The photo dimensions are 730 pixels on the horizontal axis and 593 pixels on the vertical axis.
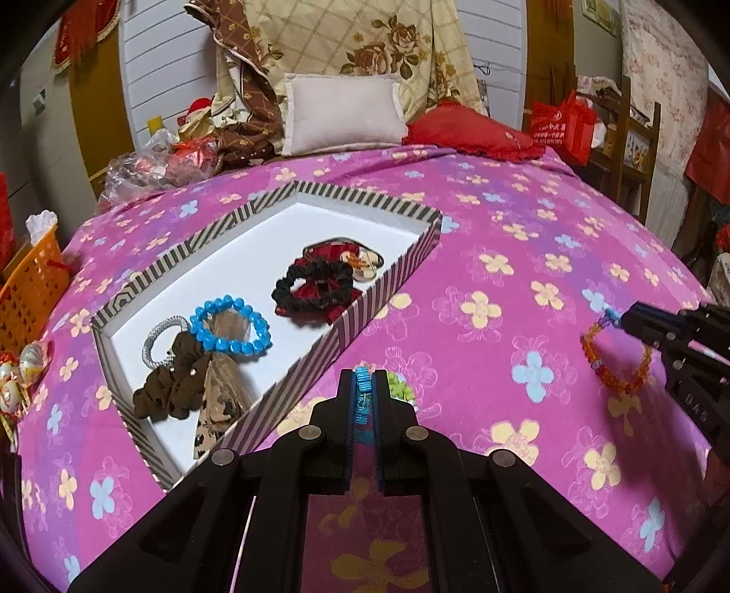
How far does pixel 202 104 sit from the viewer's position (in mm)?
703

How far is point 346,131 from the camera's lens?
2.445ft

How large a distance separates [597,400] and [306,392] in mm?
221

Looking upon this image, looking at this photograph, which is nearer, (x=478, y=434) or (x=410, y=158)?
(x=478, y=434)

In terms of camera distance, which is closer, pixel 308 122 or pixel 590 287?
pixel 590 287

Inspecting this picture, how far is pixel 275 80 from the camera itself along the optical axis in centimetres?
70.5

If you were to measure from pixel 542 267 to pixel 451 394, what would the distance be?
0.656 feet

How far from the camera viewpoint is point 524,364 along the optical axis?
0.610 ft

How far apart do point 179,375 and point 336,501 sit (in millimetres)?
140

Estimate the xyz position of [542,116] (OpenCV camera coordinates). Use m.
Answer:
(0.849, -0.915, 0.912)

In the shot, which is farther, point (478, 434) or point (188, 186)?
point (188, 186)

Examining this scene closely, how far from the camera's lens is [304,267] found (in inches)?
9.03

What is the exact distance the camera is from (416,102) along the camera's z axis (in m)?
0.820

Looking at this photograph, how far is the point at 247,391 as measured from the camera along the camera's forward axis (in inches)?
7.05

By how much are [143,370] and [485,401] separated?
27.7cm

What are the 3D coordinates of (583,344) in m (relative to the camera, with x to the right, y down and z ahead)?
(0.193, 0.033, 0.191)

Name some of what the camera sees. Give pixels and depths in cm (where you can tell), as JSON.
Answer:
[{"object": "striped box", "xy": [388, 279], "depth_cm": 21.6}, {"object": "leopard-print scarf", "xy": [218, 402], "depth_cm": 13.7}, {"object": "multicoloured bracelet", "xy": [399, 387]}]

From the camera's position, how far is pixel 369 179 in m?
0.460
